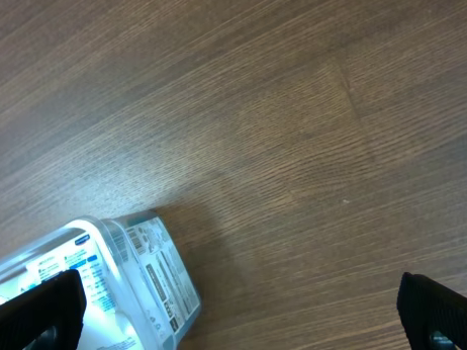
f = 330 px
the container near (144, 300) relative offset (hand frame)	7.8 cm to the left, 11.7 cm down, 10.4 cm forward
